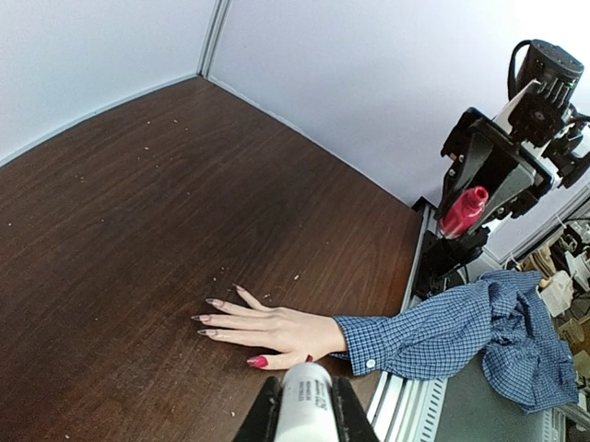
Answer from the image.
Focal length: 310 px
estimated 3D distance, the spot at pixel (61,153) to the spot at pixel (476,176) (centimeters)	60.9
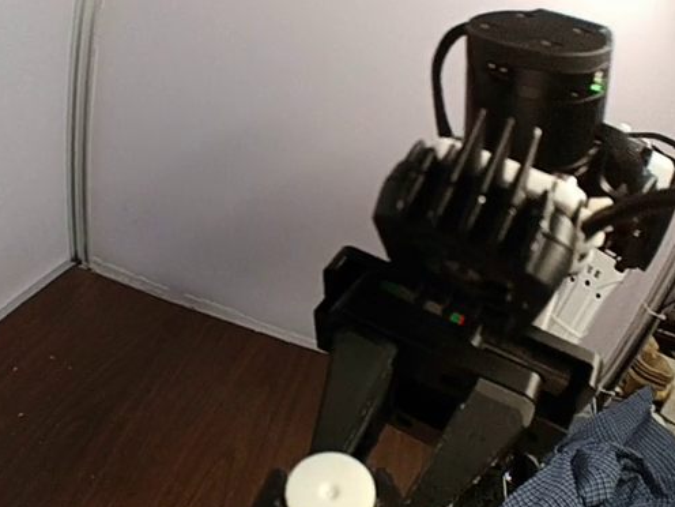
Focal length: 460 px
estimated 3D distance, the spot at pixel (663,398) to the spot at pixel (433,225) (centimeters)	96.2
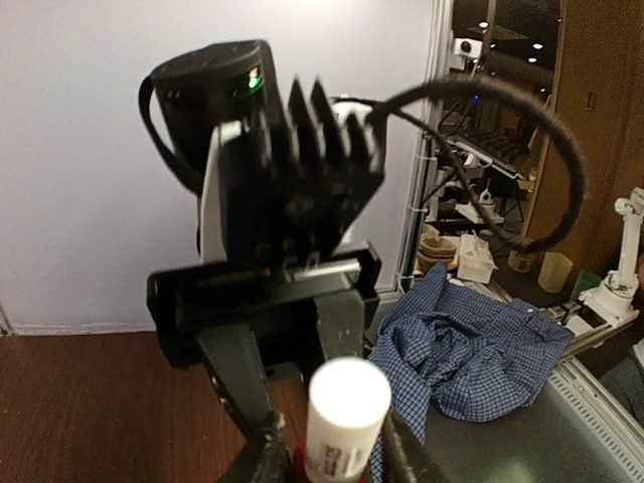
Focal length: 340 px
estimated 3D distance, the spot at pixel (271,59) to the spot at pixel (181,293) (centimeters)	12.0
